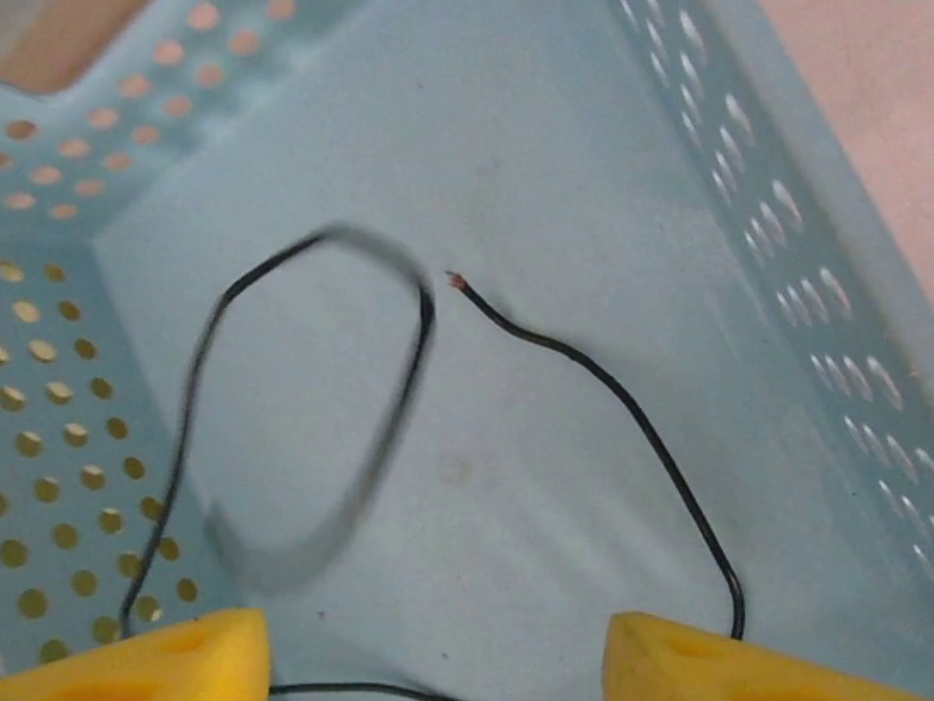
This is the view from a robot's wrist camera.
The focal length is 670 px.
alignment offset from the gripper's centerline to the blue basket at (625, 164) - 48 millimetres to the right, 51 millimetres up
